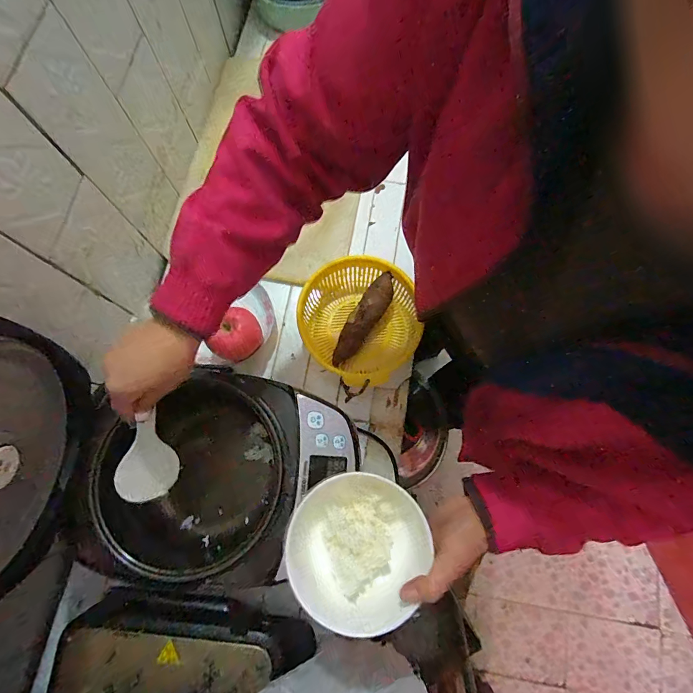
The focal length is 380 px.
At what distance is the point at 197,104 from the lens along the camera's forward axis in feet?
2.453

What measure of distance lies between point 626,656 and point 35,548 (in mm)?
1598

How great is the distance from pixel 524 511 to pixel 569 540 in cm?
4.6

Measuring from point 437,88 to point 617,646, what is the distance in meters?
1.643

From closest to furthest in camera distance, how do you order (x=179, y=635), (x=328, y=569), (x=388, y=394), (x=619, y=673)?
(x=328, y=569) < (x=179, y=635) < (x=388, y=394) < (x=619, y=673)

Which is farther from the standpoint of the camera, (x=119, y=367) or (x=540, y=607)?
(x=540, y=607)

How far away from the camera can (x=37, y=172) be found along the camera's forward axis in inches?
17.44

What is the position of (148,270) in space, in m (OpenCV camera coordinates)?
(-0.349, -0.133, 0.673)

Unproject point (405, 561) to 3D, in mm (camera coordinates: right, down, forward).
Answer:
(62, 226, 401)

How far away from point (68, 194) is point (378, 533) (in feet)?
1.825

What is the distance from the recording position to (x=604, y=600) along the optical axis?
1.227 m

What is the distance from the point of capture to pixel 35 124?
0.430 metres

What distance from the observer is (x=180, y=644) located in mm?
487

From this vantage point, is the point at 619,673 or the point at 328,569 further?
the point at 619,673

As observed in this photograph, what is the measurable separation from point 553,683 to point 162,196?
5.555ft

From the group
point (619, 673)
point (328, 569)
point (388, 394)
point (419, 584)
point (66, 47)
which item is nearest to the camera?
point (419, 584)

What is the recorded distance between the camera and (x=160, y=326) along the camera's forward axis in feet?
1.188

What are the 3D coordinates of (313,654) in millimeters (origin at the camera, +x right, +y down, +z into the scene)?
(-43, 401, 498)

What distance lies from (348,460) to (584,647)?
132.2 cm

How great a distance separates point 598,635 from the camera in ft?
3.962

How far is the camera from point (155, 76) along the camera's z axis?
2.028ft

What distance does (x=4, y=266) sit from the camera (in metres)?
0.422

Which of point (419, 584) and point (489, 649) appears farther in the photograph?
point (489, 649)
